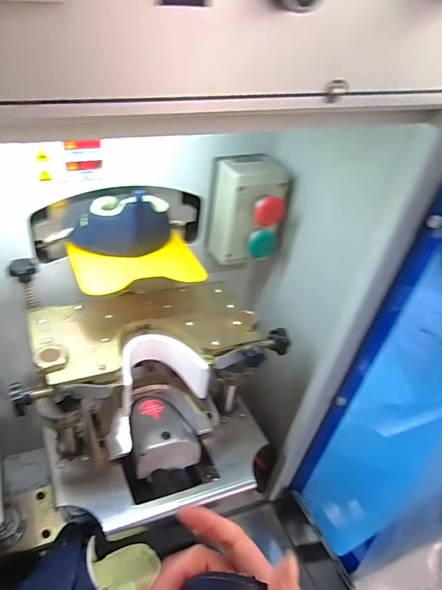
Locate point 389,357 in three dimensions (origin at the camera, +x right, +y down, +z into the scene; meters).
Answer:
(0.181, 0.073, 0.466)

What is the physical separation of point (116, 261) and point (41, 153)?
0.146 meters

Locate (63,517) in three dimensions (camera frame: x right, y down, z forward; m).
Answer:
(-0.264, 0.372, 0.594)

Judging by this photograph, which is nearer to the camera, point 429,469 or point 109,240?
point 429,469

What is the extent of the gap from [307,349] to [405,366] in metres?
0.157

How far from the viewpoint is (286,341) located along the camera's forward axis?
540mm

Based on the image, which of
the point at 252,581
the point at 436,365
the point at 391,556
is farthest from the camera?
the point at 391,556

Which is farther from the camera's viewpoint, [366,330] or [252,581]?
[366,330]

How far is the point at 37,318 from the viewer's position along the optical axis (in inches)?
19.37

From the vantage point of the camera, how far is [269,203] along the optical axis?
53.7 cm

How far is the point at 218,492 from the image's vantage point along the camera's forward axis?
52.0cm

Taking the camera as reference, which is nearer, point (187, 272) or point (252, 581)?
point (252, 581)

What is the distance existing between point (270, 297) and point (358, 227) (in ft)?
0.726

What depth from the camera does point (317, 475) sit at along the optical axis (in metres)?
0.616

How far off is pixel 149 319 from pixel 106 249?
0.104 meters

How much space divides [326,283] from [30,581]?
0.518 m

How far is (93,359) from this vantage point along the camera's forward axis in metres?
0.445

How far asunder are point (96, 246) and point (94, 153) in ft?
0.343

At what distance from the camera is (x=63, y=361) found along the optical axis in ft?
1.406

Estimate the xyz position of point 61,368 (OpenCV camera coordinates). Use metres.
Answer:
(-0.182, 0.084, 0.429)

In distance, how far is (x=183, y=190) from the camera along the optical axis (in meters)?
0.577

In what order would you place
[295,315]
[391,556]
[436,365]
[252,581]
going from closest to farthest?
[252,581] < [436,365] < [391,556] < [295,315]

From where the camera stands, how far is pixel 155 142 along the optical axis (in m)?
0.520
